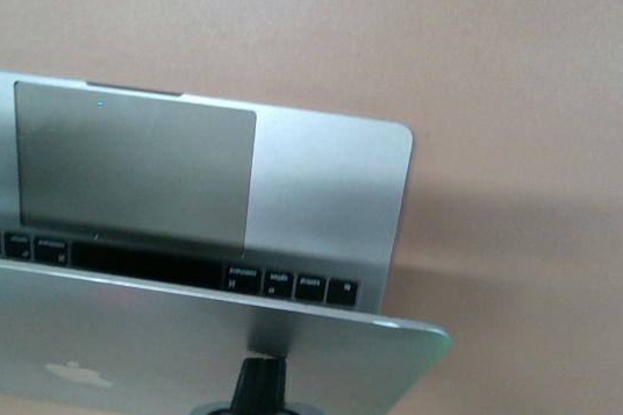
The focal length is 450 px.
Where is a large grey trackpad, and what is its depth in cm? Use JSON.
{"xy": [135, 169], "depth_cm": 25.3}
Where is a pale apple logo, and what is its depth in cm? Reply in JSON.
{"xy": [77, 376], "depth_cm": 20.8}
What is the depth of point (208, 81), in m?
0.25
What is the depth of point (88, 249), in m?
0.27
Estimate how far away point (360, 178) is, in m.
0.25
